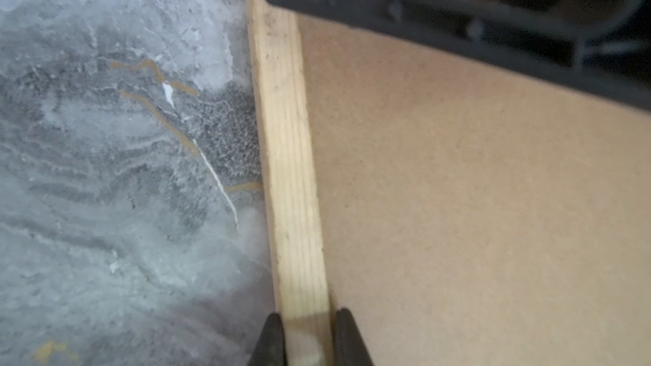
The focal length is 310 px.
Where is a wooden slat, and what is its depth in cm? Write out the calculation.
Position in the image: (273, 30)
Edge pixels: (261, 148), (311, 143)
Size in pixels = sqrt((311 - 261)^2 + (148 - 143)^2) = 50 px
Physical size: about 1.6 cm
Distance from the camera = focal length * physical size / size in pixels = 310 * 1.6 / 50 = 9.9 cm
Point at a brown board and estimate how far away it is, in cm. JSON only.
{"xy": [536, 219], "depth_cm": 12.5}
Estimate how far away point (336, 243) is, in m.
0.109
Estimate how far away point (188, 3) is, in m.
0.107
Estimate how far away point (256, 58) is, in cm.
9.5
